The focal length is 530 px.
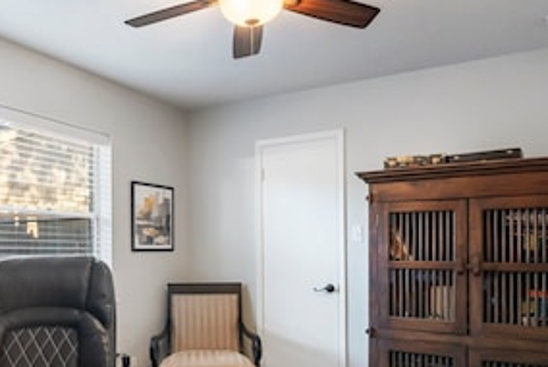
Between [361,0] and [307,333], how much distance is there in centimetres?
236

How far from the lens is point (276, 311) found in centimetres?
419

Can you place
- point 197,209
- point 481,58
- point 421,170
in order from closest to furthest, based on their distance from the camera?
point 421,170 → point 481,58 → point 197,209

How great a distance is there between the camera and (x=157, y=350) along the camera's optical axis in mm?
3714

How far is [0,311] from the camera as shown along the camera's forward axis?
2.16 metres

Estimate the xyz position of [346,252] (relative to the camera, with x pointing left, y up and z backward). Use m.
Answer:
(-0.51, -0.53, -4.01)

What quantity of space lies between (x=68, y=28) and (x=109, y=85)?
948 mm

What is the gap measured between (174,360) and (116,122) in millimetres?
1799

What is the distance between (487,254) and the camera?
10.1ft

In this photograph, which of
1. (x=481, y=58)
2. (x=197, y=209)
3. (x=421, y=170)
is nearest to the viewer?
(x=421, y=170)

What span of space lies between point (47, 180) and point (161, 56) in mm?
1091

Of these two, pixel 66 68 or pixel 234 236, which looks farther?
pixel 234 236

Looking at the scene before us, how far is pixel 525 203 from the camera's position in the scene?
119 inches

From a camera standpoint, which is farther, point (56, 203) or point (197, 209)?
point (197, 209)

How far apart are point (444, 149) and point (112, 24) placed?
2.28 meters

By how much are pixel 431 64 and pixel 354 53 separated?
0.61 meters

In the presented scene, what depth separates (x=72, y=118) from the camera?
355 cm

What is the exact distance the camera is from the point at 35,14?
2.79 m

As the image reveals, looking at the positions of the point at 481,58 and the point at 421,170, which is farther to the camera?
the point at 481,58

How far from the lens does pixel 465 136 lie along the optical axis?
3.80 metres

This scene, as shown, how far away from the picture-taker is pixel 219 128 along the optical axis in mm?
4628

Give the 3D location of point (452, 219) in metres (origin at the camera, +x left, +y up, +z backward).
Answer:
(-0.99, -0.23, -3.18)

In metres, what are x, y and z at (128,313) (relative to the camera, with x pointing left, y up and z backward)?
(1.12, -0.99, -3.84)
